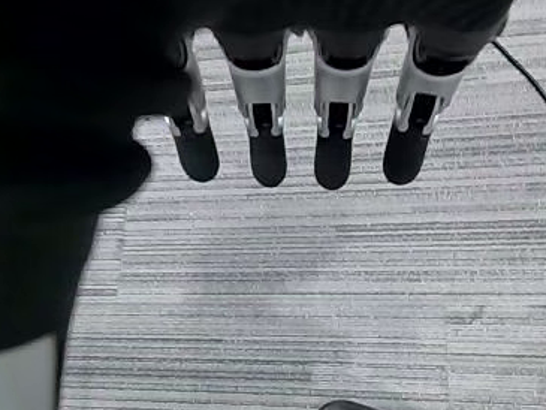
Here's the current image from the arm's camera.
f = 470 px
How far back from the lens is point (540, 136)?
57.9 centimeters
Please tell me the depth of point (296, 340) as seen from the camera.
56.3 centimeters
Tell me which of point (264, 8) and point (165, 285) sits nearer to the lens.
point (264, 8)
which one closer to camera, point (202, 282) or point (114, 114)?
point (114, 114)
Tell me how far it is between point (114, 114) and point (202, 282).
56.5 centimeters
